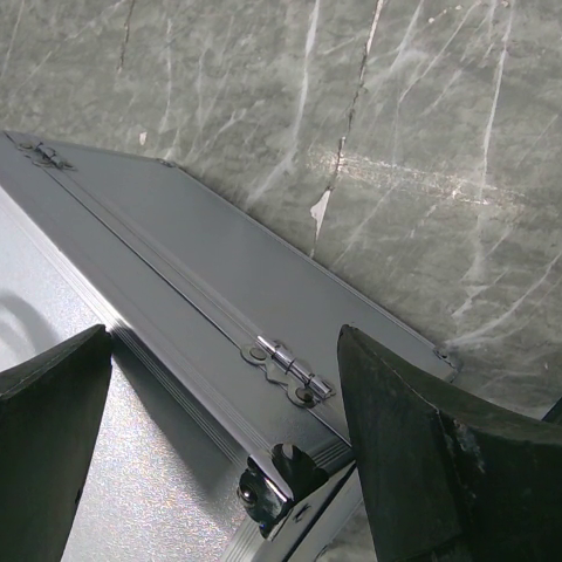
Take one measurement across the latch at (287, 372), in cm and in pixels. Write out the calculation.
Real span ≈ 3.0 cm
Endpoints: (255, 343), (320, 401)
Span in the image = √((320 - 255)² + (401 - 343)²) = 87 px
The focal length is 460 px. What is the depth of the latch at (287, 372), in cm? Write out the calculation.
Depth = focal length · real span / span in the image = 460 · 3.0 / 87 = 15.9 cm
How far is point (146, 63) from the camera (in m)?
0.367
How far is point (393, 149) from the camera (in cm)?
24.7
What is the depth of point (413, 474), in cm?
8.4
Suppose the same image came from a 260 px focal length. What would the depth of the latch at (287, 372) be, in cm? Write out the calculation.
Depth = focal length · real span / span in the image = 260 · 3.0 / 87 = 9.0 cm
